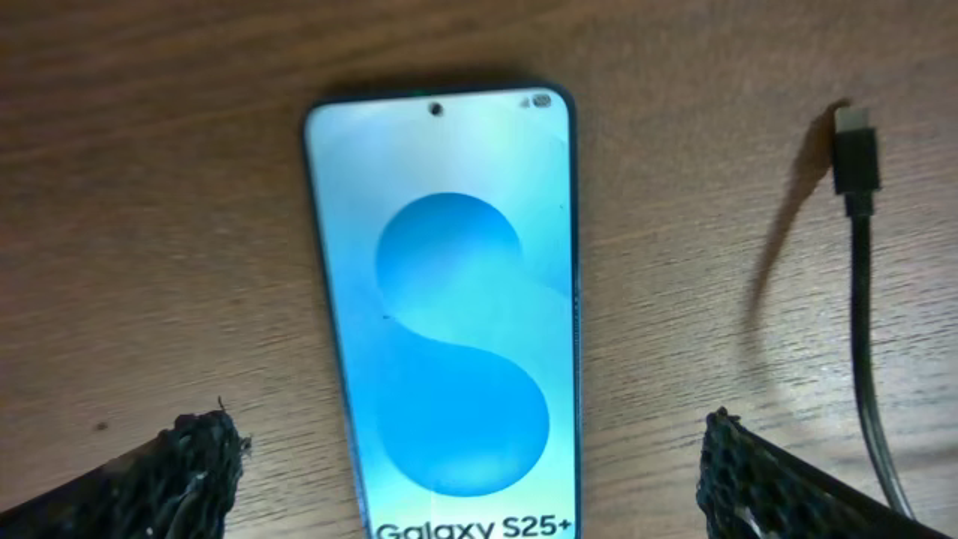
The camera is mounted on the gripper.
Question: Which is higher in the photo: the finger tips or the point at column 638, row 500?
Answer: the finger tips

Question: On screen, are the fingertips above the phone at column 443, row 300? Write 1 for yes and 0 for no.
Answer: 0

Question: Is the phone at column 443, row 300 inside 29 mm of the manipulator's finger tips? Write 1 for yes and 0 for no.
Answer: 0

